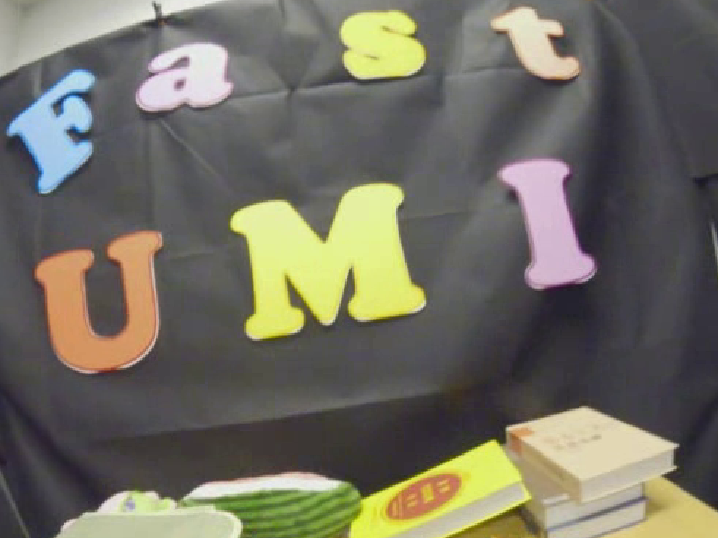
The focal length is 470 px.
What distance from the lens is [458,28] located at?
39.63 inches

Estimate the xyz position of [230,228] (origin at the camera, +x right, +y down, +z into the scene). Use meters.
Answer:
(-0.255, -0.099, 0.921)

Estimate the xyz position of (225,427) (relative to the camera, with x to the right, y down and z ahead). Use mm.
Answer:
(-262, 345, 841)

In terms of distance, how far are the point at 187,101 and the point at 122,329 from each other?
1.979 feet

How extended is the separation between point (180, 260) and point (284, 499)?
569 millimetres

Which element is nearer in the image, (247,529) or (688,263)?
(247,529)

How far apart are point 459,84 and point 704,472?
3.965 feet

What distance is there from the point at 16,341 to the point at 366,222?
2.757 ft

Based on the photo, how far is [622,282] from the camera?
2.973ft

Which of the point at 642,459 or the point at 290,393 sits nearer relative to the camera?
the point at 642,459

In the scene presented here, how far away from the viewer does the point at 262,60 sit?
3.268 feet

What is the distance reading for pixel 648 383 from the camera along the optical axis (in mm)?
855

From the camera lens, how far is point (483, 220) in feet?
2.997

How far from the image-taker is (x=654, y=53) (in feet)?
3.017

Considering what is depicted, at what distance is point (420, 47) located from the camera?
0.999 meters

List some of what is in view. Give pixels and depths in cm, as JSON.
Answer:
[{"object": "yellow book", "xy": [436, 497], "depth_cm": 58.0}, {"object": "watermelon-slice toy", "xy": [280, 506], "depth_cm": 57.1}]

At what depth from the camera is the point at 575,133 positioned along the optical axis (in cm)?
93.4
